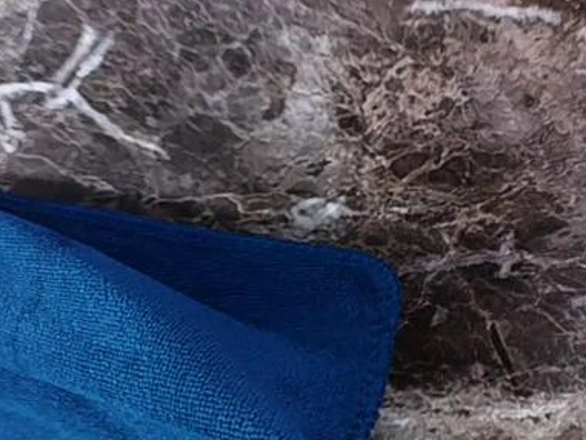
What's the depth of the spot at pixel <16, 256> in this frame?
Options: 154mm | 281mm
154mm
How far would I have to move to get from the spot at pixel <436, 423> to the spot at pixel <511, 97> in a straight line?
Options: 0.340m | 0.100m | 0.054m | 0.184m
0.100m
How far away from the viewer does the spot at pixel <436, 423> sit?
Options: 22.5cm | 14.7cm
14.7cm
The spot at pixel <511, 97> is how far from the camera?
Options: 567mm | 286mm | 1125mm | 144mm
144mm
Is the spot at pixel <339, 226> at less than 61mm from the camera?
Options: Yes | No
No
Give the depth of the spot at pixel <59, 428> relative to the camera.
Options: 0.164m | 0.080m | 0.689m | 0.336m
0.164m
